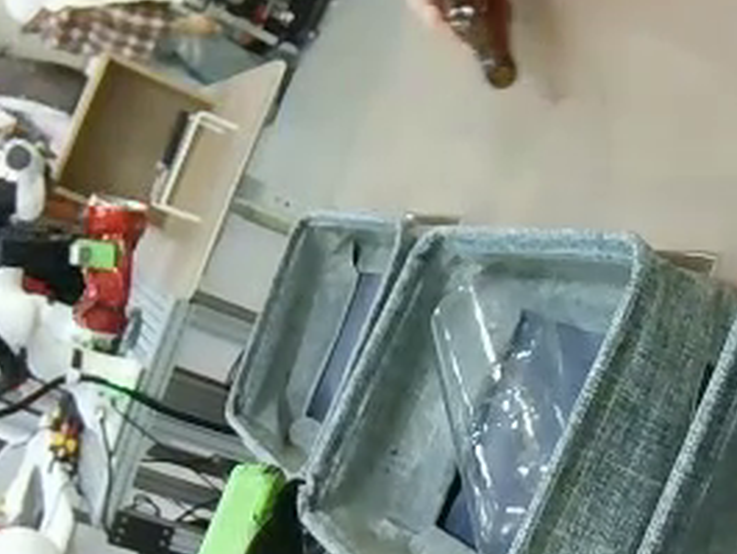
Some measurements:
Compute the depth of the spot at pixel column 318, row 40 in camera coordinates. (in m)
5.183m from the camera.
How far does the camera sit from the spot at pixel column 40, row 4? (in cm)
Close to 507.6cm.
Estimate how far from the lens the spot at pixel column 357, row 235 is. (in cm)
It's roughly 99.1cm from the lens.
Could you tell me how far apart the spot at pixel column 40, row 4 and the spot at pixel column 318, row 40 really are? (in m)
approx 1.519m
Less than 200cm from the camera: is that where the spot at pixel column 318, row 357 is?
yes
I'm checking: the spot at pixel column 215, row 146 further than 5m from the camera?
no
